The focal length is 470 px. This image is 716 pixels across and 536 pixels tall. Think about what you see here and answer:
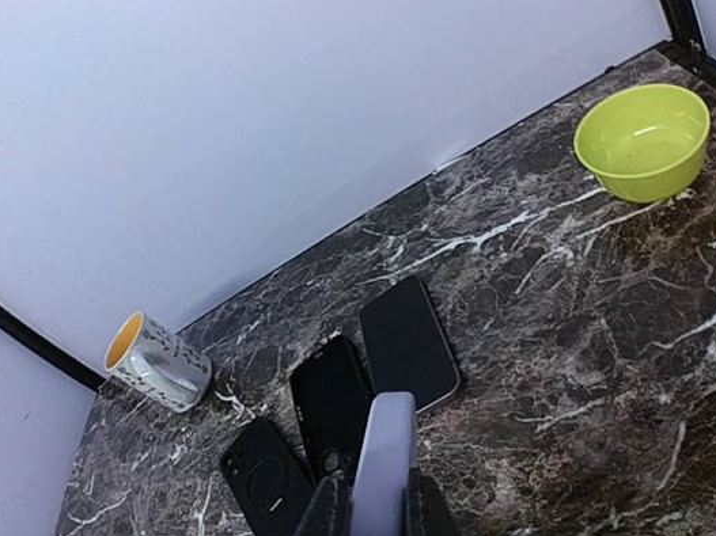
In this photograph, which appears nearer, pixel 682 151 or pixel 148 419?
pixel 682 151

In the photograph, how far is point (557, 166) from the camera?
1.333ft

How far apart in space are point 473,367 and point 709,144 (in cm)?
27.3

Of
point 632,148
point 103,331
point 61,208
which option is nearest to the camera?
point 632,148

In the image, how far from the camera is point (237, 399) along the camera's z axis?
0.507 m

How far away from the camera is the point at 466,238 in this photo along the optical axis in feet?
1.411

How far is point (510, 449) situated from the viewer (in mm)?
275

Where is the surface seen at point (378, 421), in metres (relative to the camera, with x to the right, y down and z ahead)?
(0.005, 0.041, 0.120)

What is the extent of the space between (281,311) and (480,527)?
367 mm

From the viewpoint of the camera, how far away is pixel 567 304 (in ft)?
1.033

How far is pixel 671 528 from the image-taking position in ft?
0.587

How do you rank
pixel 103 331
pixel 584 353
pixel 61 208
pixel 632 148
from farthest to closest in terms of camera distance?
1. pixel 103 331
2. pixel 61 208
3. pixel 632 148
4. pixel 584 353

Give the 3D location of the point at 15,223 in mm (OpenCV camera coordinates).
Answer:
(-567, -71, 625)

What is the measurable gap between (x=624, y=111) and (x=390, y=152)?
290 millimetres

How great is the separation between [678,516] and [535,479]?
3.62 inches

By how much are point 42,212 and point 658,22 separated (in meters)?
0.900

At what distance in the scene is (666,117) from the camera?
0.314 metres

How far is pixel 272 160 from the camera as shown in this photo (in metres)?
0.567

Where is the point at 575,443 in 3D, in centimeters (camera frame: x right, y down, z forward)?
(13.2, 10.8, 24.9)

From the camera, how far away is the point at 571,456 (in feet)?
0.805

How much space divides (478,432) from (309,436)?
6.31 inches

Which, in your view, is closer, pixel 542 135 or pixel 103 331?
pixel 542 135
